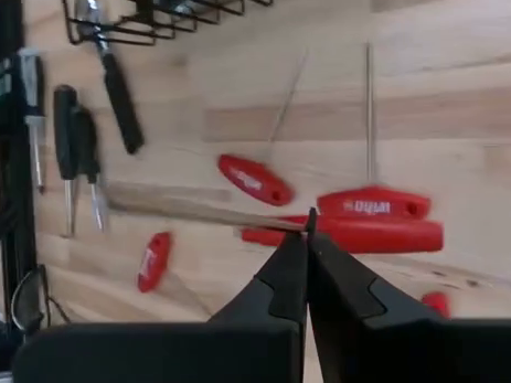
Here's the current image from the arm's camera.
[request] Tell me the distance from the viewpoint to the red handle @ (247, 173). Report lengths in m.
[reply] It's roughly 0.298 metres from the lens.
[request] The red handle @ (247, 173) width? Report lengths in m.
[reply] Probably around 0.027 metres.
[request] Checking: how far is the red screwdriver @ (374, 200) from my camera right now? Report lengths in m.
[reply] 0.245 metres or so.
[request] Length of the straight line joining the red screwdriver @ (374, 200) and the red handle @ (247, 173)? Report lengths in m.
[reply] Around 0.107 metres, point to point.
